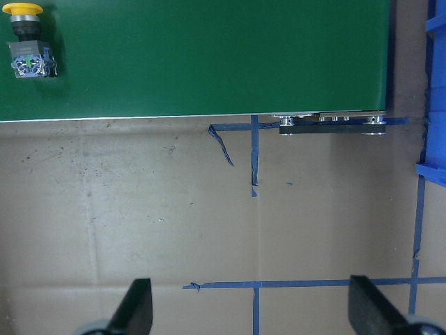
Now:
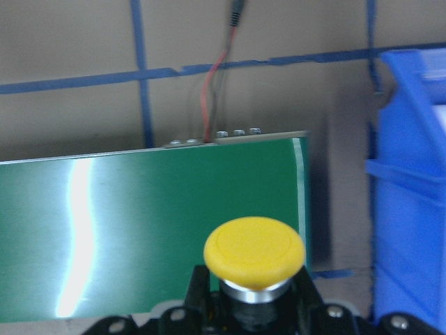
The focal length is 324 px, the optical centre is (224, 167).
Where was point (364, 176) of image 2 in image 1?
[424, 36]
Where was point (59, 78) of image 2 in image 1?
out of view
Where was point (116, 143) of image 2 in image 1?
out of view
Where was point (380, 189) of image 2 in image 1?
[437, 45]
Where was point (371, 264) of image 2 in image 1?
[425, 114]
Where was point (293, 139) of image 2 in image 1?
out of view
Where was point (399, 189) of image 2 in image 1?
out of view
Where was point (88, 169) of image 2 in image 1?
out of view
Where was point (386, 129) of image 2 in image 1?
out of view
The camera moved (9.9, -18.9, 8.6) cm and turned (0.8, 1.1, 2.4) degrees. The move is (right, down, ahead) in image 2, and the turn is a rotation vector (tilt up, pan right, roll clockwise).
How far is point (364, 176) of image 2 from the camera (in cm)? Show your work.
Same point in image 1: (424, 36)
Lens distortion: small
With the camera's turn undone = (424, 36) rotated by (-0.8, -1.1, -2.4) degrees = (409, 35)
Parallax in y = 35 − 176 = -141 px
Pixels from centre = 35 − 167 = -132 px
Depth = (focal length × move down − pixels from centre × move ahead) / parallax = (324 × (-18.9) − (-132) × 8.6) / (-141) = (-6123.6 − (-1135.2)) / (-141) = -4988.4 / (-141) = 35.4 cm
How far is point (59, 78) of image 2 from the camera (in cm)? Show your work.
Same point in image 1: out of view, so can't triangulate
Depth ≈ 33.8 cm
